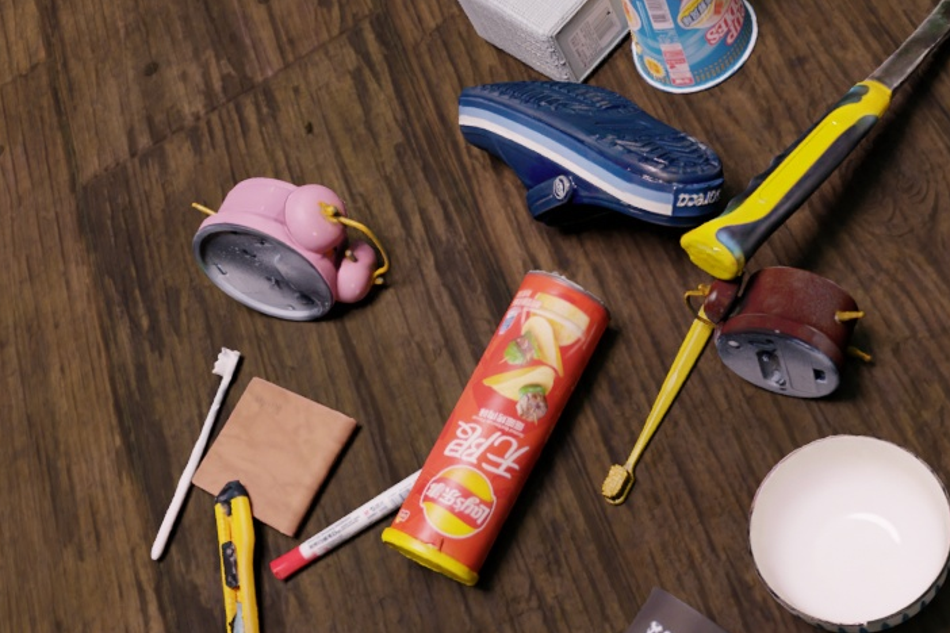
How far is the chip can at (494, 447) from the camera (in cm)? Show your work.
Edge pixels: (571, 280), (425, 568)
Physical span across the line of sight: about 22.3 cm
Span in pixels = sqrt((571 - 425)^2 + (568 - 280)^2) = 323 px
Focal length: about 1240 px
Depth = focal length * physical span / span in pixels = 1240 * 22.3 / 323 = 85.6 cm
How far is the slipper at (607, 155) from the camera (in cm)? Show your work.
Edge pixels: (465, 138), (715, 151)
Physical span across the line of sight: about 18.2 cm
Span in pixels = sqrt((715 - 465)^2 + (151 - 138)^2) = 250 px
Depth = focal length * physical span / span in pixels = 1240 * 18.2 / 250 = 90.3 cm
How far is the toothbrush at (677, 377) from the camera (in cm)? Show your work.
Edge pixels: (724, 280), (603, 498)
Physical span across the line of sight: about 17.1 cm
Span in pixels = sqrt((724 - 603)^2 + (498 - 280)^2) = 249 px
Depth = focal length * physical span / span in pixels = 1240 * 17.1 / 249 = 85.2 cm
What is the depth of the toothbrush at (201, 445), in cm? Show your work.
Edge pixels: (232, 348), (159, 561)
Physical span across the line of sight: about 17.9 cm
Span in pixels = sqrt((232 - 159)^2 + (561 - 348)^2) = 225 px
Depth = focal length * physical span / span in pixels = 1240 * 17.9 / 225 = 98.6 cm
